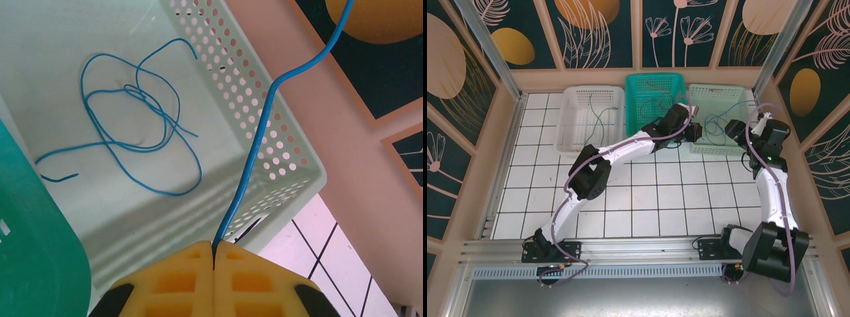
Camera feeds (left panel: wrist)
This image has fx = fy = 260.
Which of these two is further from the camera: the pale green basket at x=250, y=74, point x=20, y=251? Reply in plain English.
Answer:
The pale green basket at x=250, y=74 is further away.
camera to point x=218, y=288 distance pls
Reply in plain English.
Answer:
Depth: 6.2 cm.
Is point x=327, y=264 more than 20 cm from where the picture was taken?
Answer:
yes
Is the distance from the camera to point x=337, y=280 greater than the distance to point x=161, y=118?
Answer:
yes
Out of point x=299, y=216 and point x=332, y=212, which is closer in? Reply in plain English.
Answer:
point x=299, y=216
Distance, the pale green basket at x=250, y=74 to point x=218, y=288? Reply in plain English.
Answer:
That's roughly 28.2 cm.
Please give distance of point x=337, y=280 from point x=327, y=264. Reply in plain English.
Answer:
roughly 2.5 cm
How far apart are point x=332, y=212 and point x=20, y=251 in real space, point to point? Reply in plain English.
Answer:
Straight line: 47.7 cm.
